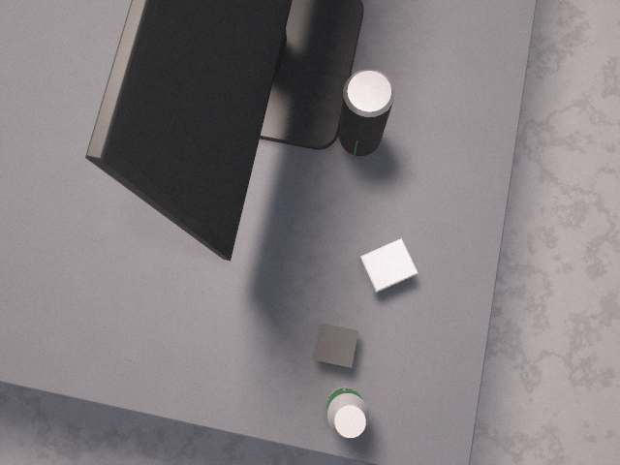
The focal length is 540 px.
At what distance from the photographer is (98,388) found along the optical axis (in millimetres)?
633

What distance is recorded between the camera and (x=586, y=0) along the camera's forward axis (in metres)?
1.53

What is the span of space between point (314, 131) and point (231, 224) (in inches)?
8.00

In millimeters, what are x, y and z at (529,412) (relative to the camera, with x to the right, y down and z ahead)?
(543, 445, 1331)

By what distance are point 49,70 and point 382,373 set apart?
576mm

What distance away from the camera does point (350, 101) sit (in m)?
0.55

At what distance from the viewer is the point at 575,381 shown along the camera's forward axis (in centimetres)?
134.2

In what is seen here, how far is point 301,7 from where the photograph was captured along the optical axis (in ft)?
2.32

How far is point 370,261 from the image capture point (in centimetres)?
61.8

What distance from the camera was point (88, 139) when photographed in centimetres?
68.9

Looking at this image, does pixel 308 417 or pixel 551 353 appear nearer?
pixel 308 417

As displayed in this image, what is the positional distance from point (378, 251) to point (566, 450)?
1.02m

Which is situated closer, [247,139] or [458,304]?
[247,139]

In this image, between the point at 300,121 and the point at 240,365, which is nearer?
the point at 240,365

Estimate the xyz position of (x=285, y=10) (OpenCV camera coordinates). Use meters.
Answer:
(-0.027, -0.244, 0.591)

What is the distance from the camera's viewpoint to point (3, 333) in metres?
0.65

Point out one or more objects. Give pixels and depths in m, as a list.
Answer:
- block (387, 265): 0.617 m
- can (365, 110): 0.547 m
- bottle (347, 413): 0.516 m

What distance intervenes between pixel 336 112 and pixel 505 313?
0.91 m
